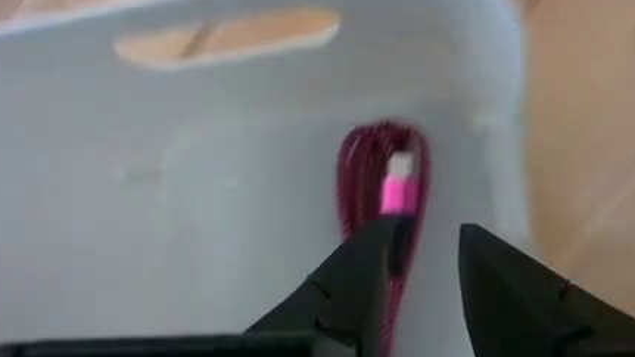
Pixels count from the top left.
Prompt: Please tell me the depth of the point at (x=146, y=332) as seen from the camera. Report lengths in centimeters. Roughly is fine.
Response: Measured from the camera, the point at (x=146, y=332) is 19 centimeters away.

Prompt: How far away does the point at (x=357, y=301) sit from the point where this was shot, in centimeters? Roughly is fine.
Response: From where the picture was taken, the point at (x=357, y=301) is about 7 centimeters away.

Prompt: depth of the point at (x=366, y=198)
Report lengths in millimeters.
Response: Relative to the camera, the point at (x=366, y=198) sits at a depth of 160 millimeters.

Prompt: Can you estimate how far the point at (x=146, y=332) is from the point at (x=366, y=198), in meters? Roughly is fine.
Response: Going straight from the point at (x=366, y=198) to the point at (x=146, y=332) covers 0.10 meters.

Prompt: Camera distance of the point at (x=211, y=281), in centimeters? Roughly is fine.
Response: The range from the camera to the point at (x=211, y=281) is 18 centimeters.

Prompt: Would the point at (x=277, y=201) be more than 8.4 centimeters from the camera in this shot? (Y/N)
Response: Y

